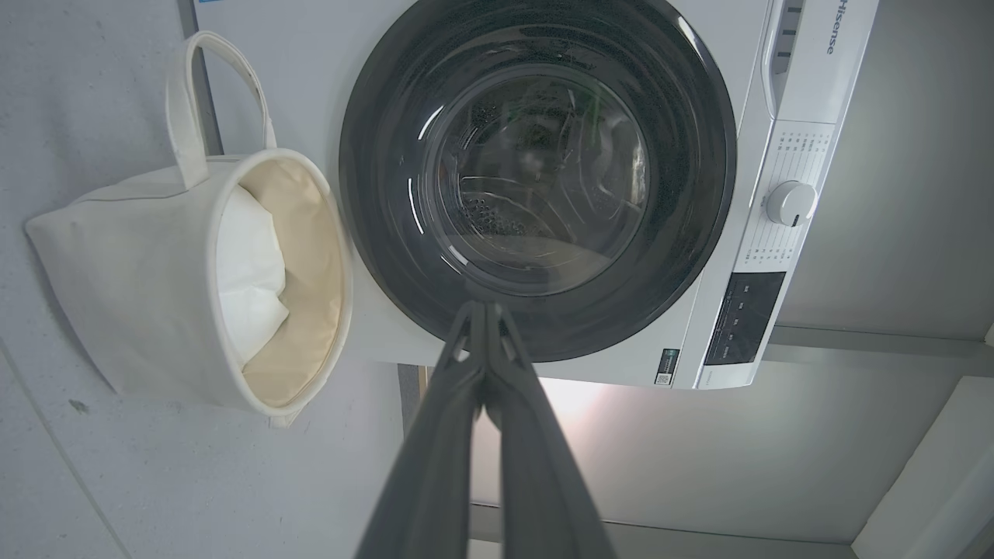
which nearer the white dial or the dark panel: white dial
width across the white dial (mm): 50
